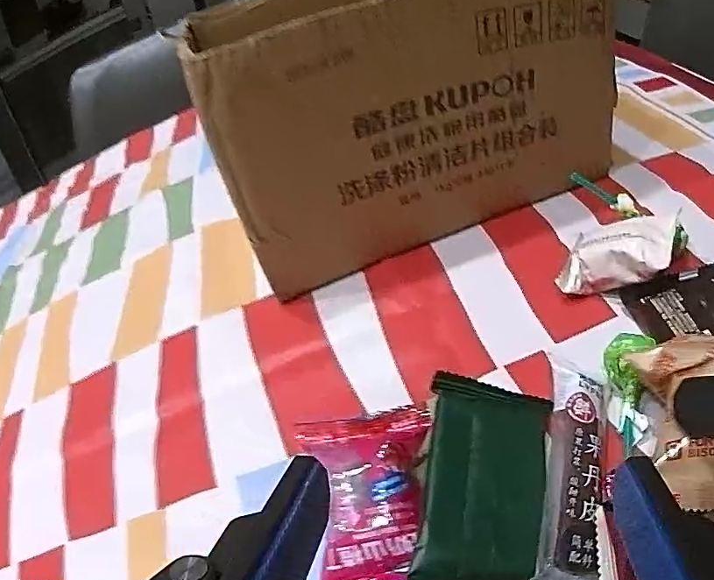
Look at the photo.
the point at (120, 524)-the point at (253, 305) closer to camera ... the point at (120, 524)
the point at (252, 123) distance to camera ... 24.2 centimetres
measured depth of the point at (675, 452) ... 13.6 centimetres
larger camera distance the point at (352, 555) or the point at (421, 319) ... the point at (421, 319)
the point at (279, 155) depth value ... 25.6 centimetres
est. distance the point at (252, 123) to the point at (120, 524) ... 20.0 centimetres
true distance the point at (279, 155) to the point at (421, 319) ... 11.0 centimetres
